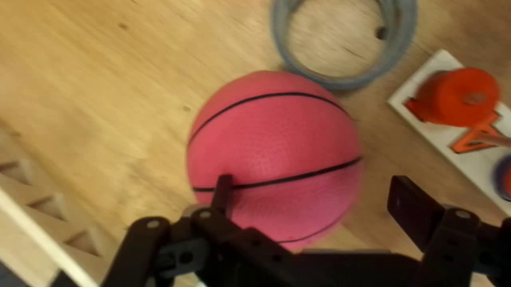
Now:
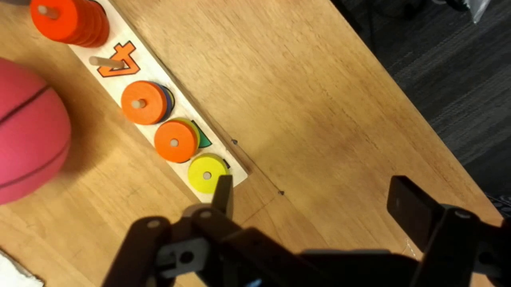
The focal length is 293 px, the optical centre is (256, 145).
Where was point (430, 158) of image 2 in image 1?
out of view
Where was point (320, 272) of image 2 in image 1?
on the gripper
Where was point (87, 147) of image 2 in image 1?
hidden
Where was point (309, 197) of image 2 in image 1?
out of view
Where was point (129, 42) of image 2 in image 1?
[493, 111]
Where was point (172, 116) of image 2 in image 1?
out of view
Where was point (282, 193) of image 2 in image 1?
out of view
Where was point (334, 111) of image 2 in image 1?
out of view
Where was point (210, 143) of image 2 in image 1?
out of view
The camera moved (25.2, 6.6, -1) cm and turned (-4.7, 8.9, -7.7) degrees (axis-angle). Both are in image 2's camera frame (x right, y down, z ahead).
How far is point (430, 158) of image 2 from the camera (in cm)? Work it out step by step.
In image 1: out of view, so can't triangulate
Estimated depth: about 27.0 cm
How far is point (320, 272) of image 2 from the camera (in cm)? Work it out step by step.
In image 1: it moves with the camera, so can't triangulate
Estimated depth: about 7.7 cm
